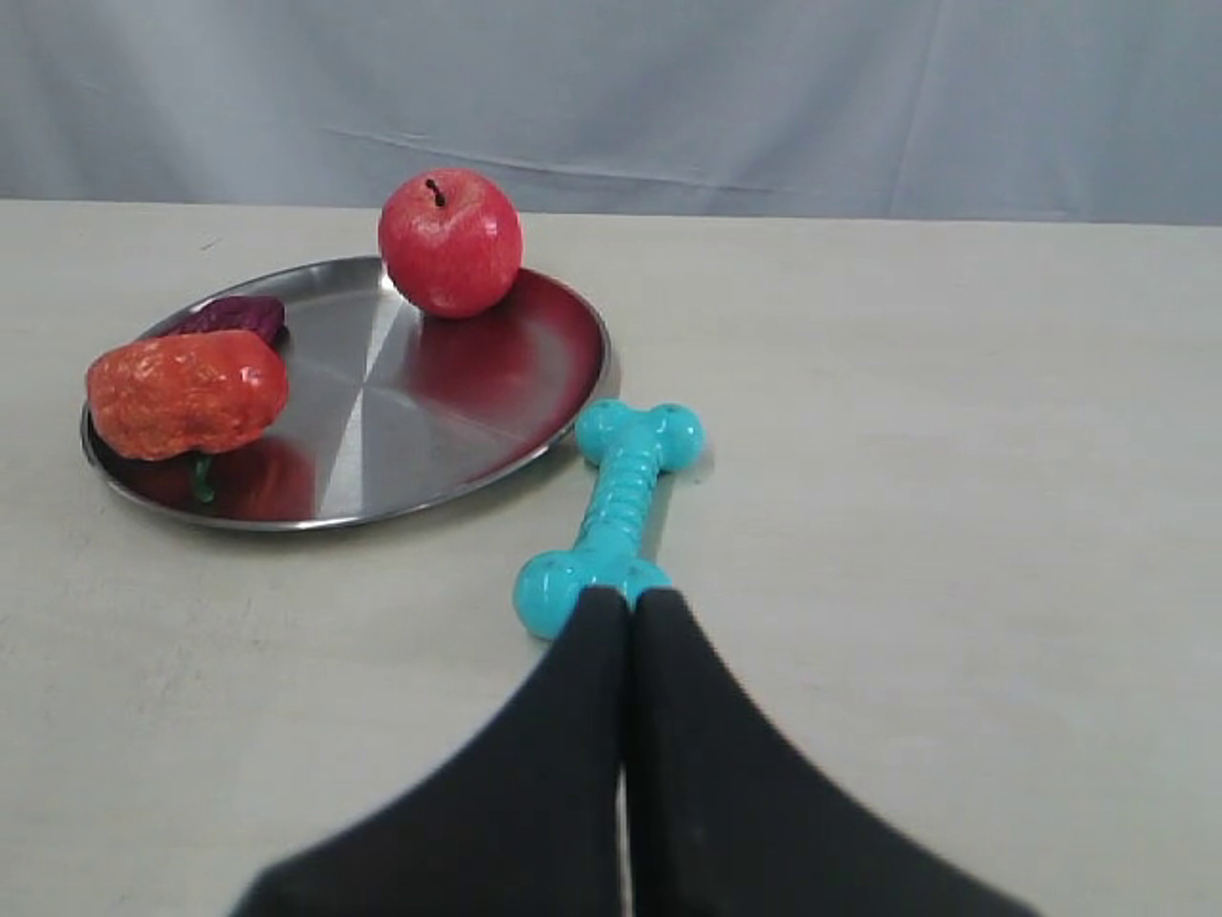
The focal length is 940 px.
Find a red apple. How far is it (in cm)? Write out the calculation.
Pixel: (447, 228)
Edges: (450, 169), (450, 318)
Span in pixels = 318 - 169 = 149 px
True span: about 8.4 cm
Distance from the camera = focal length * true span / span in pixels = 940 * 8.4 / 149 = 53.0 cm
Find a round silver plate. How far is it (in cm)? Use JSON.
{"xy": [413, 409], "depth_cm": 48.9}
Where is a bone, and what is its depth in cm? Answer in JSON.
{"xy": [634, 447], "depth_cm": 41.3}
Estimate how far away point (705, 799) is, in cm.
7.1
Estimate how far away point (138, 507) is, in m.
0.435
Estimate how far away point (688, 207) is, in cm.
110.1
